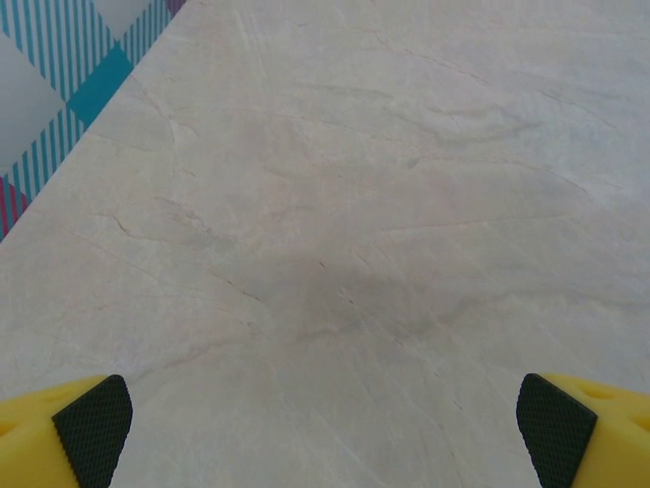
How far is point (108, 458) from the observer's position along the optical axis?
0.279 feet

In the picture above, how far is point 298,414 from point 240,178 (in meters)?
0.154

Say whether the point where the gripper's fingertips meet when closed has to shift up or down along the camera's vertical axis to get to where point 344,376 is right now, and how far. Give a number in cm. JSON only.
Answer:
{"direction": "down", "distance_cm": 2.9}

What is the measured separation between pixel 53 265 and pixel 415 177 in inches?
9.43

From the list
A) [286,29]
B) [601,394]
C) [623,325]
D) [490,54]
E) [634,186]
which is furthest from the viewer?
[286,29]

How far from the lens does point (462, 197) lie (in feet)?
0.768

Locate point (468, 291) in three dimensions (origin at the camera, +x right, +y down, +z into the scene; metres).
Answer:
(0.078, 0.024, 0.207)

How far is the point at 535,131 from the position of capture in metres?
0.249

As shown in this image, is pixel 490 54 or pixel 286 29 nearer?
pixel 490 54

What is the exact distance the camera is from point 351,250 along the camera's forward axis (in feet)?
0.751

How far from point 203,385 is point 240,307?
45mm

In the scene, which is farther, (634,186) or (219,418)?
(634,186)

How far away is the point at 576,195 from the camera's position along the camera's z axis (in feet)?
0.733

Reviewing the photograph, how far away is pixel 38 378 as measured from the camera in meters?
0.221

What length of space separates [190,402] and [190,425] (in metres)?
0.011

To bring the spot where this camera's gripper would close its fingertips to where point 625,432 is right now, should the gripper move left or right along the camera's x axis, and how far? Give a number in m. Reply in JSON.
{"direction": "right", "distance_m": 0.048}

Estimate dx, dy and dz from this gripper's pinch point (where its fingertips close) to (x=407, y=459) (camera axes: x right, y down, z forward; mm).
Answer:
(38, 59, 83)

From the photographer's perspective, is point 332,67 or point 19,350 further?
point 332,67

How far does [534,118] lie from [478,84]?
0.149ft

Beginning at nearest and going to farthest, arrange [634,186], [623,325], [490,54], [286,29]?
[623,325] < [634,186] < [490,54] < [286,29]

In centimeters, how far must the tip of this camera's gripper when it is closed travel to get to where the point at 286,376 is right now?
11.4

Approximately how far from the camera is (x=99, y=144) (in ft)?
1.003

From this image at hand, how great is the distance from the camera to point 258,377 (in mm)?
203

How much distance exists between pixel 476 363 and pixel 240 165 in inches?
7.48

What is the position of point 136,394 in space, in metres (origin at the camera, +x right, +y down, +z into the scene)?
(-0.096, 0.079, 0.208)

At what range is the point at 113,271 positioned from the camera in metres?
0.248

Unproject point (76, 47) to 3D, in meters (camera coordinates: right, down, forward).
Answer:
(-0.218, -0.178, 0.355)
